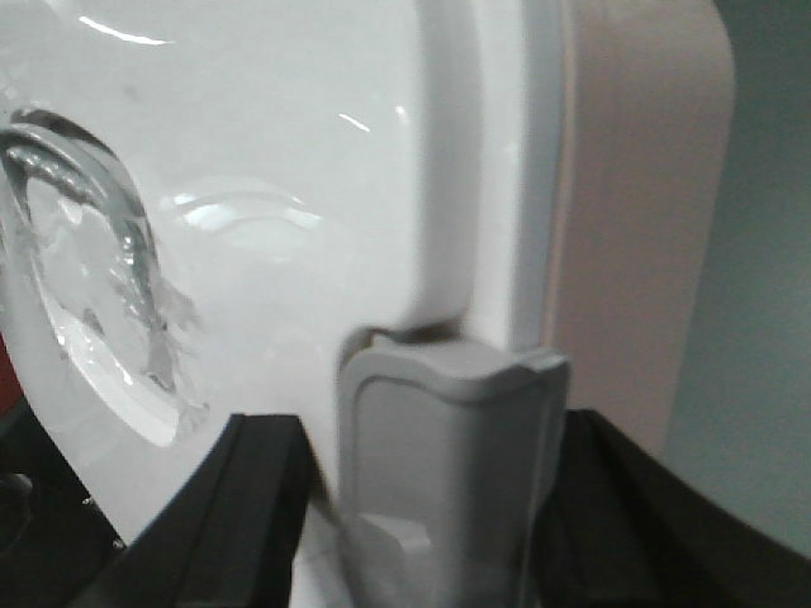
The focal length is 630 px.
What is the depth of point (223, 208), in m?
0.113
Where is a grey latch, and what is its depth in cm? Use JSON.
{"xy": [451, 424], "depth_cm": 7.8}
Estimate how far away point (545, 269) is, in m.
0.086
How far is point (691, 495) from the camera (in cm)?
8.3
